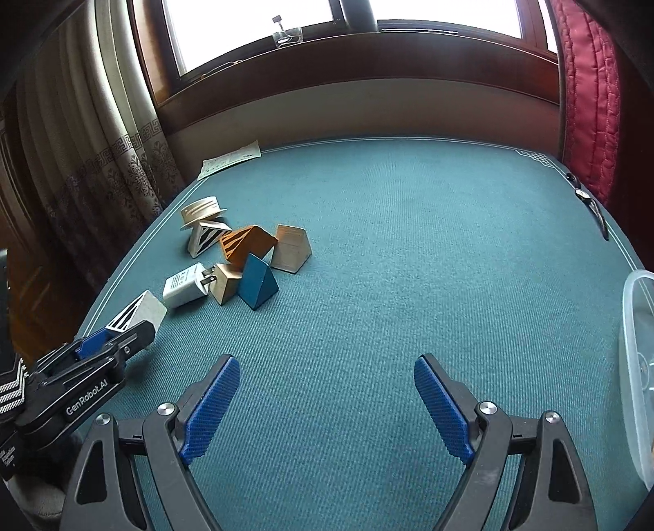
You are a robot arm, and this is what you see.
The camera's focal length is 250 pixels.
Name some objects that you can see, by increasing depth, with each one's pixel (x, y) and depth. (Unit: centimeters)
blue triangular block: [257, 283]; 19.3 cm
white power adapter: [192, 283]; 19.9 cm
small wooden block: [226, 285]; 20.2 cm
small wooden block: [236, 246]; 20.2 cm
small wooden block: [293, 248]; 21.4 cm
small wooden block: [204, 234]; 25.7 cm
cream round spool: [209, 208]; 26.6 cm

